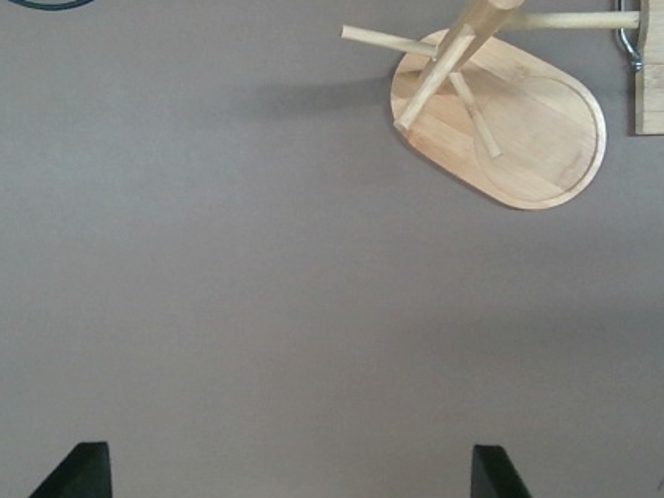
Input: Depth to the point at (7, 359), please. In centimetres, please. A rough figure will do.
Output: 63
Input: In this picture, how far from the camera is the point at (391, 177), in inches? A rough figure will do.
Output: 24
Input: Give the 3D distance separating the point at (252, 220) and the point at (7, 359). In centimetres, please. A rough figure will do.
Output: 30
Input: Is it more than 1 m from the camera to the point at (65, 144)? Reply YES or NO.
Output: NO
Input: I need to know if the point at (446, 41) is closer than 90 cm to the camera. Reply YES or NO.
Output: YES
